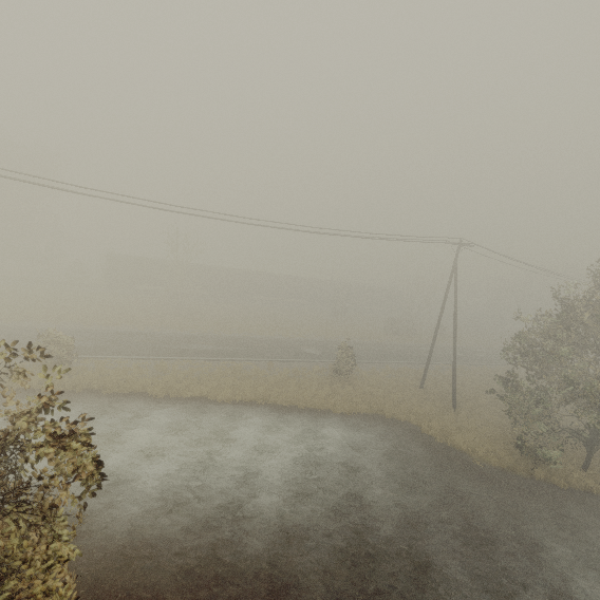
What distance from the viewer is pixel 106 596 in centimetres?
874

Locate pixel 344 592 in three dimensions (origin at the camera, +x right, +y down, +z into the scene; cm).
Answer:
(131, 865, 1000)

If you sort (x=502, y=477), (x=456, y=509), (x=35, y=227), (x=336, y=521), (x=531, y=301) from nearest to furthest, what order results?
(x=336, y=521)
(x=456, y=509)
(x=502, y=477)
(x=35, y=227)
(x=531, y=301)

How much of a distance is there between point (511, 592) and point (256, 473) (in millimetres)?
9649

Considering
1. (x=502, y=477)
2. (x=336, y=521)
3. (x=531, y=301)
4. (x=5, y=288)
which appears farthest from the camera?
(x=531, y=301)

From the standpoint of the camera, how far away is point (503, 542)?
513 inches

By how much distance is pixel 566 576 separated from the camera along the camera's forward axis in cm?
1197

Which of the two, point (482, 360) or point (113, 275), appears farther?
point (113, 275)

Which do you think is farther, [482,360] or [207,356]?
[482,360]

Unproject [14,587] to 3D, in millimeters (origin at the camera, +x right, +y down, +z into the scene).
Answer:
(-5055, 5098, 5863)

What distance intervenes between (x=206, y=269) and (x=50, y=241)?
23.2 metres

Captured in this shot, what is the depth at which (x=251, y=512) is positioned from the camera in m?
12.4

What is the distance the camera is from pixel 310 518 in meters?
12.6

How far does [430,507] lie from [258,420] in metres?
9.46

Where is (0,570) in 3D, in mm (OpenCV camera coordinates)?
(-5609, 5082, 6203)

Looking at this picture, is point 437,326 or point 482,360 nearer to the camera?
point 437,326

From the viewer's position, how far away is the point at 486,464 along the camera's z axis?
60.3ft
